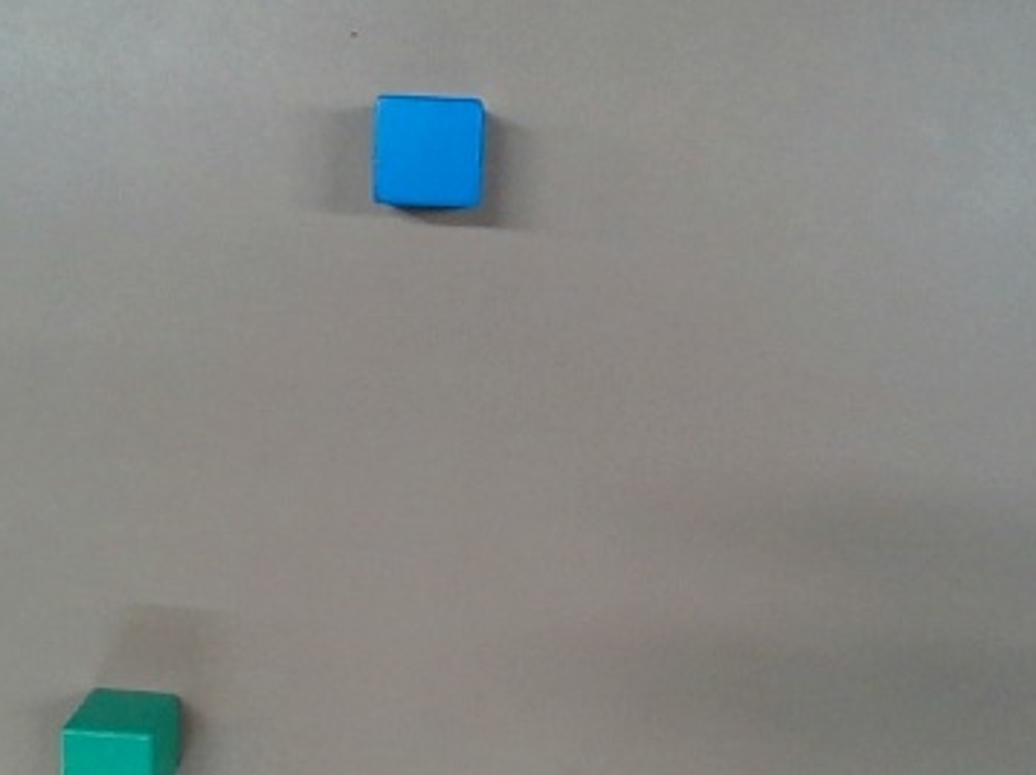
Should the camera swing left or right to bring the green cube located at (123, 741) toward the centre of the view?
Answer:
left
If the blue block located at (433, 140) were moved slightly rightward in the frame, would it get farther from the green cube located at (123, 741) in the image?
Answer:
yes
